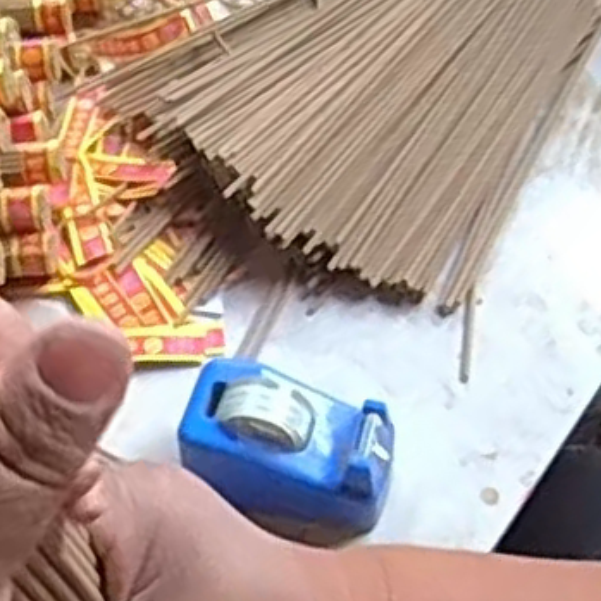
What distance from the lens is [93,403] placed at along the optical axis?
179mm

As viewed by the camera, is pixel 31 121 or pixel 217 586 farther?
pixel 31 121

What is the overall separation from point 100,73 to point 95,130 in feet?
0.170

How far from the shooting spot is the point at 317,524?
1.693ft

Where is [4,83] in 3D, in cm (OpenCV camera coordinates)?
(-17.2, -12.6, 61.9)

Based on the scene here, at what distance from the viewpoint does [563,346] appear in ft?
1.904

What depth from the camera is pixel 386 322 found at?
0.592m

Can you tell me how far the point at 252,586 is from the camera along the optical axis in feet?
0.862

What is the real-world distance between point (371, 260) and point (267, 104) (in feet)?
0.405

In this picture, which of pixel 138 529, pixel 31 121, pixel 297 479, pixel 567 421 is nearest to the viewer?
pixel 138 529

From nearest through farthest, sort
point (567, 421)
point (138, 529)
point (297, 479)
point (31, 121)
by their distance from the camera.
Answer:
point (138, 529) → point (297, 479) → point (567, 421) → point (31, 121)

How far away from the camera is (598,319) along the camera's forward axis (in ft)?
1.947

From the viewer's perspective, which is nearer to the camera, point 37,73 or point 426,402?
point 426,402

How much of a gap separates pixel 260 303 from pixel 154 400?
8.3 centimetres

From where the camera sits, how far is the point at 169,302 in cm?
59.9

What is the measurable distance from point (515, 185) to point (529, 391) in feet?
0.485

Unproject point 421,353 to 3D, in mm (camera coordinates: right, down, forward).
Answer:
(66, 29, 577)

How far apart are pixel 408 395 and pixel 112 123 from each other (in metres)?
0.267

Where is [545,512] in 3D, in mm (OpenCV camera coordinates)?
(124, 107, 539)

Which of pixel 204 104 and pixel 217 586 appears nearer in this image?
pixel 217 586

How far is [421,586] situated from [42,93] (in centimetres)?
45.3

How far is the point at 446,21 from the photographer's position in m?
0.684

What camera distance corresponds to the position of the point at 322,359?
57.9 centimetres
